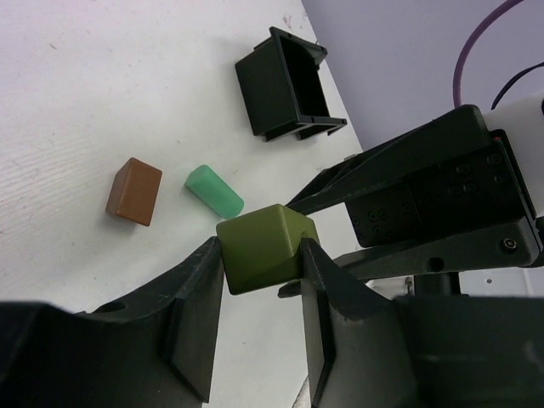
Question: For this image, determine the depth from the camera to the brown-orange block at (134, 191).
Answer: It's about 270 mm away.

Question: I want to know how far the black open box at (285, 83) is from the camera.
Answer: Somewhere near 403 mm.

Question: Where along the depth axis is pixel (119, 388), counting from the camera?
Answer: About 56 mm from the camera.

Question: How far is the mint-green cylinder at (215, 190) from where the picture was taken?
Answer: 340 mm, roughly.

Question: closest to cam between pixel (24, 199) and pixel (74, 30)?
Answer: Pretty sure it's pixel (24, 199).

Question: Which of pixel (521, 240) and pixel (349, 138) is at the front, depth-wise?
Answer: Pixel (521, 240), it seems.

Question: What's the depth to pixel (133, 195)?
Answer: Close to 269 mm.

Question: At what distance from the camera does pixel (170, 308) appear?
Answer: Somewhere near 74 mm.

